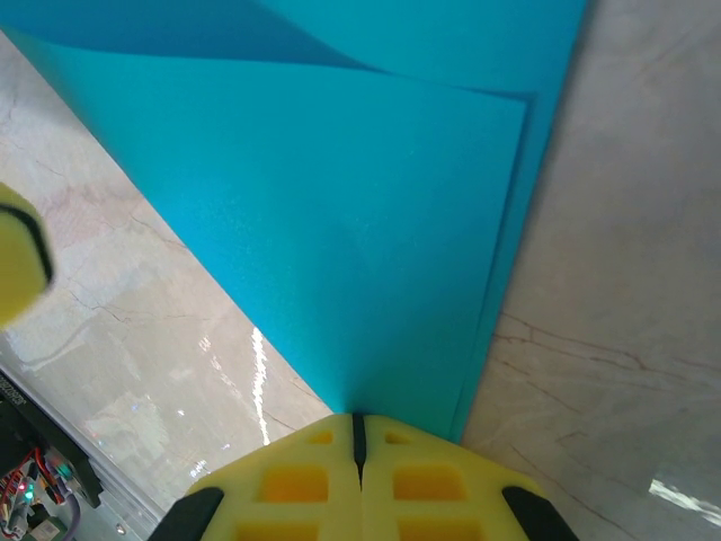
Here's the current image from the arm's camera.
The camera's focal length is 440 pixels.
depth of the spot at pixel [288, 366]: 101 millimetres
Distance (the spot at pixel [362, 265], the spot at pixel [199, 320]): 63 millimetres
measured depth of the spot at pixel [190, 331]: 122 millimetres
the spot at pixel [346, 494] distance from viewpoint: 61 millimetres
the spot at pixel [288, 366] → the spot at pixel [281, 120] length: 57 millimetres
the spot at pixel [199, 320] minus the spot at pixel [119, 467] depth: -150 millimetres
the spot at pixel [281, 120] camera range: 65 millimetres
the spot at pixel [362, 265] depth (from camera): 69 millimetres
